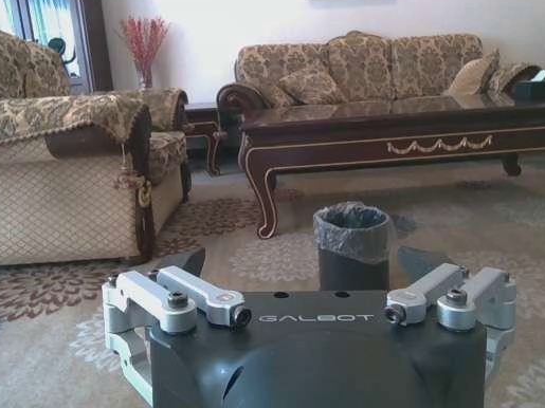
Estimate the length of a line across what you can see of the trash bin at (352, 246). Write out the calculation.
Real size ≈ 19.9 cm
Opposite edges: (318, 247), (388, 245)
Size in the image = √((388 - 318)² + (247 - 245)²) = 70 px
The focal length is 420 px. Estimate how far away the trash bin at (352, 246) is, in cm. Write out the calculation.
Depth = focal length × real size / size in the image = 420 × 19.9 / 70 = 119.4 cm
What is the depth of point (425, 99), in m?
2.294
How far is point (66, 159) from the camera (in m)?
1.457
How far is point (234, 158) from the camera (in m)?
3.457
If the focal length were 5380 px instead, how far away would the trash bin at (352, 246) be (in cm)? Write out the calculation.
Depth = focal length × real size / size in the image = 5380 × 19.9 / 70 = 1529.5 cm
